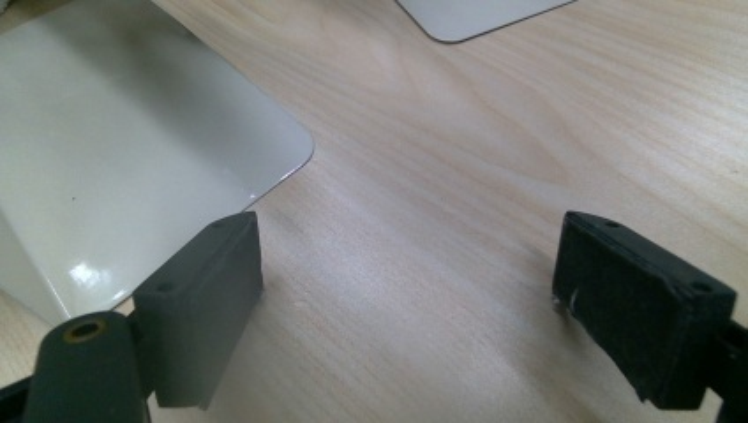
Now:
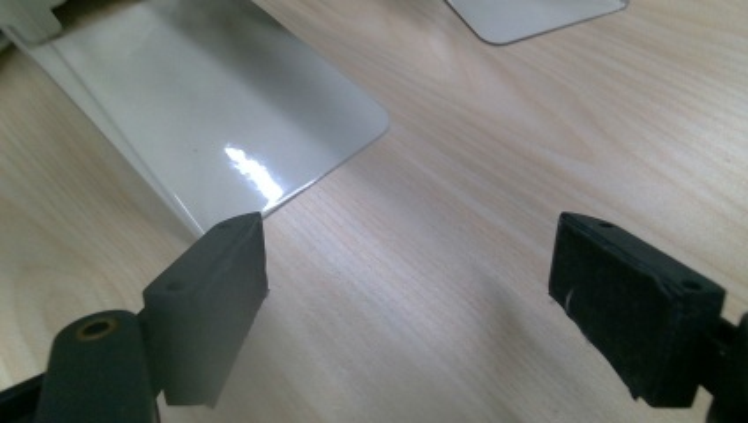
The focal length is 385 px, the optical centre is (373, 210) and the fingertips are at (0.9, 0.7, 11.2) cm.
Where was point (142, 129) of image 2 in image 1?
[12, 176]
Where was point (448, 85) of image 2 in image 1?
[390, 97]
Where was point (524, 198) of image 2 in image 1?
[479, 236]
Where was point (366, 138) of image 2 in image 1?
[283, 170]
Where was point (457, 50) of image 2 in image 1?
[403, 53]
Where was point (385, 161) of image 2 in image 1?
[305, 197]
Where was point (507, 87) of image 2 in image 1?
[461, 94]
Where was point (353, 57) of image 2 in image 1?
[277, 69]
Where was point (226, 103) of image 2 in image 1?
[120, 137]
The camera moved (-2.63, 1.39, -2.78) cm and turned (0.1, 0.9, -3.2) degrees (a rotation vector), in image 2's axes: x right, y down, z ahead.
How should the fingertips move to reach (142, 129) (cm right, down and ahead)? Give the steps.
In image 1: (12, 176)
Lens distortion: small
With the camera's turn undone = (12, 176) rotated by (-0.1, -0.9, 3.2) degrees = (3, 156)
Parallax in x = 3 − 142 = -139 px
Pixels from centre = 3 − 373 = -370 px
Depth = (focal length × move right − pixels from centre × move ahead) / parallax = (385 × (-2.63) − (-370) × (-2.78)) / (-139) = (-1012.55 − 1028.6) / (-139) = -2041.15 / (-139) = 14.7 cm
Right of the camera = (x − centre x) × depth / focal length = (142 − 373) × 14.7 / 385 = -8.8 cm
Down from the camera = (y − centre y) × depth / focal length = (129 − 210) × 14.7 / 385 = -3.1 cm
Offset = (right, down, depth) − fingertips = (-8.8, -3.1, 14.7) − (0.9, 0.7, 11.2) = (-9.7, -3.8, 3.5) cm
Would the fingertips close on that exact spot? no
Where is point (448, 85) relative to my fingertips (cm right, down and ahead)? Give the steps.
In image 1: (390, 97)
Lens distortion: small
With the camera's turn undone = (390, 97) rotated by (-0.1, -0.9, 3.2) degrees = (390, 99)
Parallax in x = 390 − 448 = -58 px
Pixels from centre = 390 − 373 = 17 px
Depth = (focal length × move right − pixels from centre × move ahead) / parallax = (385 × (-2.63) − 17 × (-2.78)) / (-58) = (-1012.55 − (-47.26)) / (-58) = -965.29 / (-58) = 16.6 cm
Right of the camera = (x − centre x) × depth / focal length = (448 − 373) × 16.6 / 385 = 3.2 cm
Down from the camera = (y − centre y) × depth / focal length = (85 − 210) × 16.6 / 385 = -5.4 cm
Offset = (right, down, depth) − fingertips = (3.2, -5.4, 16.6) − (0.9, 0.7, 11.2) = (2.3, -6.1, 5.4) cm
Would the fingertips close on that exact spot? no
